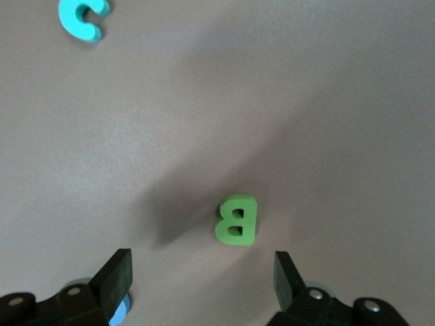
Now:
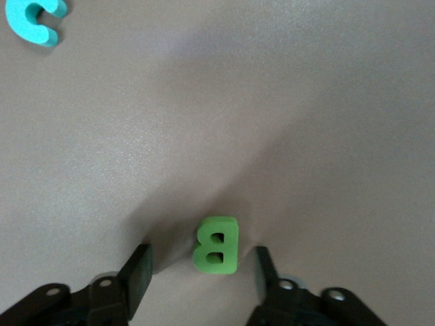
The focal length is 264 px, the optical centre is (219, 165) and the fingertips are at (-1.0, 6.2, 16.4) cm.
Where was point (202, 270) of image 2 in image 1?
[223, 241]
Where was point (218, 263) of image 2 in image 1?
[238, 236]
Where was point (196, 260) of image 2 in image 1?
[218, 232]
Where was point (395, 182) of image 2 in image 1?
[398, 166]
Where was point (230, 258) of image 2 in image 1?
[248, 231]
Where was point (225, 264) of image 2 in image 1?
[244, 236]
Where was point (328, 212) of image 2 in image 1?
[337, 192]
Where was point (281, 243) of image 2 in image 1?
[295, 219]
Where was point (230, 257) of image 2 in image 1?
[249, 230]
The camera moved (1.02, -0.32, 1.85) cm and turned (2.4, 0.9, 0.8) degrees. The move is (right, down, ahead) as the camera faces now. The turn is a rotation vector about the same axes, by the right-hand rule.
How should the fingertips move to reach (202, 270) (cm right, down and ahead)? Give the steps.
In image 1: (223, 241)
Lens distortion: small
Without the rotation = (223, 241) rotated by (-2.4, -0.9, -0.8) degrees = (220, 253)
Parallax in x = 220 − 202 = 18 px
Pixels from centre = 220 − 219 = 1 px
Depth = (focal length × move right − pixels from centre × move ahead) ÷ parallax = (264 × 1.02 − 1 × 1.85) ÷ 18 = (269.28 − 1.85) ÷ 18 = 267.43 ÷ 18 = 14.9 cm
Right of the camera = (x − centre x) × depth ÷ focal length = (202 − 219) × 14.9 ÷ 264 = -1.0 cm
Down from the camera = (y − centre y) × depth ÷ focal length = (270 − 165) × 14.9 ÷ 264 = 5.9 cm
From the fingertips = (right, down, depth) − fingertips = (-1.0, 5.9, 14.9) − (-1.0, 6.2, 16.4) = (0.0, -0.3, -1.5) cm
Between the fingers? yes
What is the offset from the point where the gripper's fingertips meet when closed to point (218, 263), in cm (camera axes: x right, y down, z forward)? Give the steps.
In image 1: (238, 236)
Lens distortion: small
Without the rotation = (238, 236) rotated by (-2.4, -0.9, -0.8) degrees = (235, 248)
Parallax in x = 235 − 218 = 17 px
Pixels from centre = 235 − 219 = 16 px
Depth = (focal length × move right − pixels from centre × move ahead) ÷ parallax = (264 × 1.02 − 16 × 1.85) ÷ 17 = (269.28 − 29.6) ÷ 17 = 239.68 ÷ 17 = 14.1 cm
Right of the camera = (x − centre x) × depth ÷ focal length = (218 − 219) × 14.1 ÷ 264 = -0.1 cm
Down from the camera = (y − centre y) × depth ÷ focal length = (263 − 165) × 14.1 ÷ 264 = 5.2 cm
From the fingertips = (right, down, depth) − fingertips = (-0.1, 5.2, 14.1) − (-1.0, 6.2, 16.4) = (0.9, -1.0, -2.3) cm
Between the fingers? maybe
